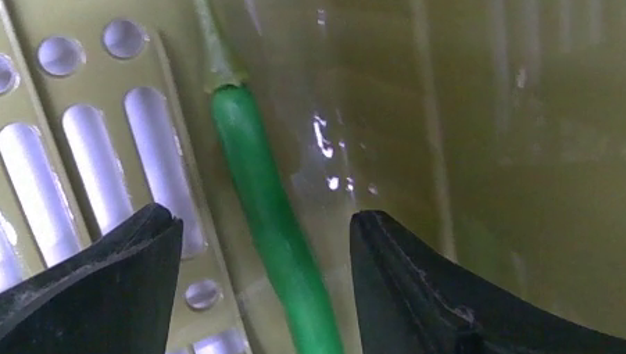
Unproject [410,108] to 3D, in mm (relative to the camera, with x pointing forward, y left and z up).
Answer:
(142, -23, 16)

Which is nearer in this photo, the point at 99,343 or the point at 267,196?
the point at 99,343

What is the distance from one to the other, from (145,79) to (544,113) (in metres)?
0.094

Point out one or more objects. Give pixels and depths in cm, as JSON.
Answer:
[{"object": "green chili", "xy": [244, 143], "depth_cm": 15.1}]

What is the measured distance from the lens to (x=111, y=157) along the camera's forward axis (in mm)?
153

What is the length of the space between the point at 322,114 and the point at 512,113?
0.065 m

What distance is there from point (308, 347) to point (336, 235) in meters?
0.034

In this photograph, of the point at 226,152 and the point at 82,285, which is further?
the point at 226,152

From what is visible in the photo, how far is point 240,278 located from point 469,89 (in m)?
0.092

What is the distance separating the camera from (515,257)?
0.425ft

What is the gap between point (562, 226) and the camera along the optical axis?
0.115 metres

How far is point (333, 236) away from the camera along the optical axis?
186 millimetres

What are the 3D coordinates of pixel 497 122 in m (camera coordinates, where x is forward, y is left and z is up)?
(0.120, -0.036, 0.011)

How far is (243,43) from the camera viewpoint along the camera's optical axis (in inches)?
6.09

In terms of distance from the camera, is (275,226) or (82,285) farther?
(275,226)

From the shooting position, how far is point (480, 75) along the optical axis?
0.389 ft

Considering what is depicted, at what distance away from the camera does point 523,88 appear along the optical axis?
0.111m

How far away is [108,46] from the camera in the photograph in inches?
5.64
